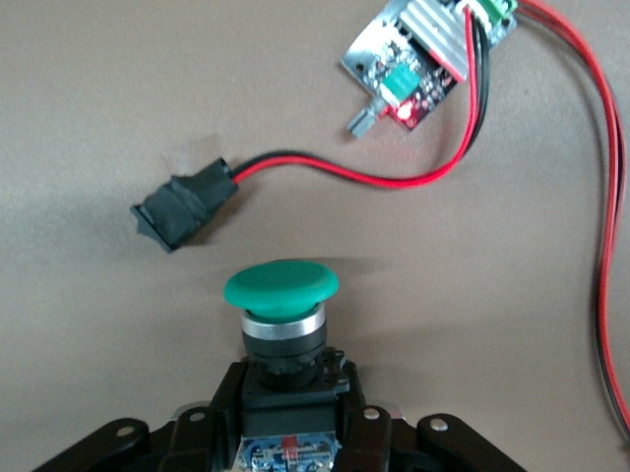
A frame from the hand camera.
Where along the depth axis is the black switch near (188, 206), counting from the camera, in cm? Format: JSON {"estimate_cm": 13.4}
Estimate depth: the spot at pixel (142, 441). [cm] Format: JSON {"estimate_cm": 10.7}
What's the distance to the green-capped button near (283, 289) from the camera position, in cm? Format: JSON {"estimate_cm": 12.2}
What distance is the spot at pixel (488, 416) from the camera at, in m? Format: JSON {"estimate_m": 0.157}
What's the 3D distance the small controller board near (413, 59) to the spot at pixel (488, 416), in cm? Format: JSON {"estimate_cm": 14.2}
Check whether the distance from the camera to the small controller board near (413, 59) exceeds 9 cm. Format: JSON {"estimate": true}
